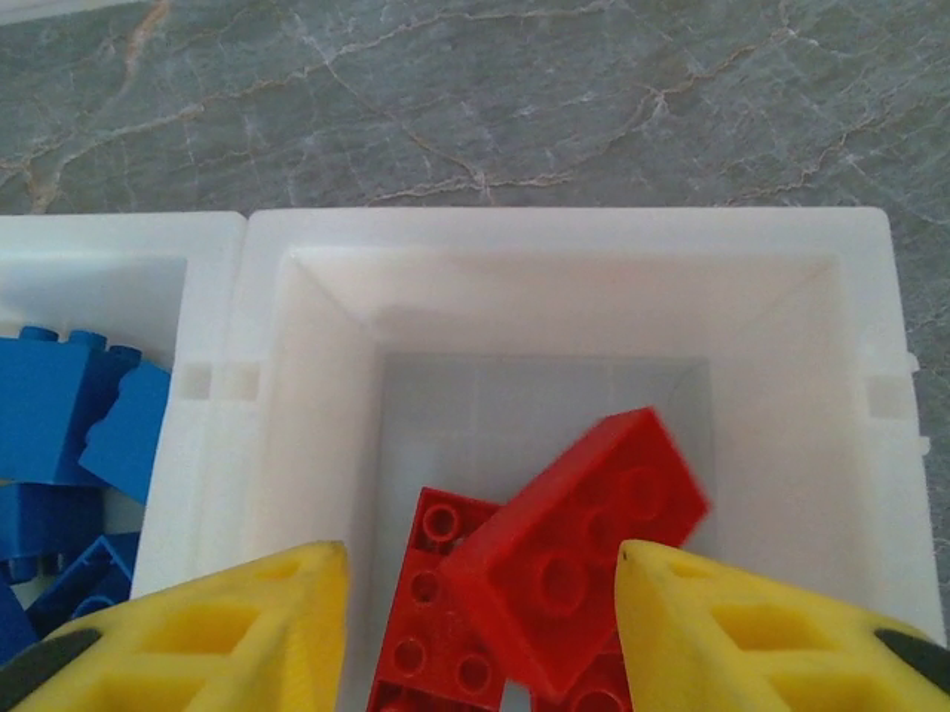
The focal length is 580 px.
Pushed sideways the short way to the frame's border, which border does the blue brick at x=57, y=386 hit, right or left? Format: JSON

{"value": "left"}

Nudging the blue brick at x=57, y=386 sideways with fingers on its left side in the camera's view: away from the gripper or toward the gripper? Format: JSON

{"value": "toward the gripper"}

With a dark bar growing down from the image's top, would the red lego at x=529, y=579 stay uncovered longer than the blue brick at x=57, y=386? Format: JSON

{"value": "yes"}

